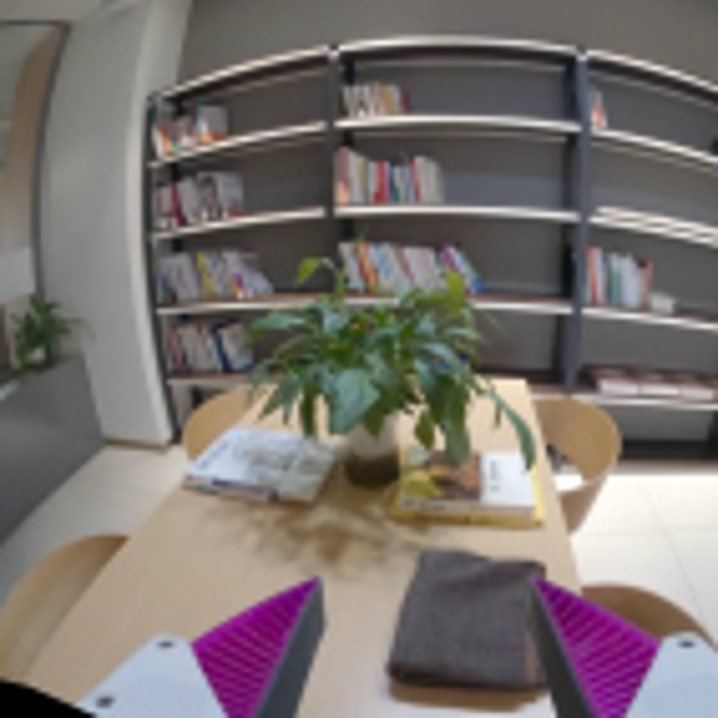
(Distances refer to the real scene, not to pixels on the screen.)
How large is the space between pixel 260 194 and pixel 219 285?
52.6cm

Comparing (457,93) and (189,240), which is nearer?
(457,93)

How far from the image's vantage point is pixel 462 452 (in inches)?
23.47

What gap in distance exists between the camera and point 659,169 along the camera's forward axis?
1680 millimetres

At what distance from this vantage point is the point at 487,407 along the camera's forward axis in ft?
3.344

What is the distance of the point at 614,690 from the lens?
0.064 meters

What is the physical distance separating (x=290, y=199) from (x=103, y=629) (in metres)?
2.117

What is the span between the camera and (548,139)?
70.22 inches

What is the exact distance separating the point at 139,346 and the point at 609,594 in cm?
243.1

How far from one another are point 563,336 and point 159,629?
2.101 m

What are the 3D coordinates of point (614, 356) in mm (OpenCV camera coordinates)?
(1334, -45, 2063)

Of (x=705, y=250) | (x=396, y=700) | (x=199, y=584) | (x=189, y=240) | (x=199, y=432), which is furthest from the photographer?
(x=189, y=240)

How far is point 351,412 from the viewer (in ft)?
1.744

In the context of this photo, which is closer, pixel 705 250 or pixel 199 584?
pixel 199 584

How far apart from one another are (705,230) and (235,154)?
2.368 metres

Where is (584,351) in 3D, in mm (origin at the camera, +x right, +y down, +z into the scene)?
(1161, -64, 2099)

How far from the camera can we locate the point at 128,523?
1809 millimetres

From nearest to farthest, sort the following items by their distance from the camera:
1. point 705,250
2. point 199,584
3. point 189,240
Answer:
point 199,584 < point 705,250 < point 189,240

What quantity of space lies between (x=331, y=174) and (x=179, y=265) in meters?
0.999

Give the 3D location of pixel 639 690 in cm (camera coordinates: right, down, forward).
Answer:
(5.9, 7.1, 6.1)

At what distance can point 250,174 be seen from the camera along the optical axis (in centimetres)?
220.2

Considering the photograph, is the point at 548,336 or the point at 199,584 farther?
the point at 548,336

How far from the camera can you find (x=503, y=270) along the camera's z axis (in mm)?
2092
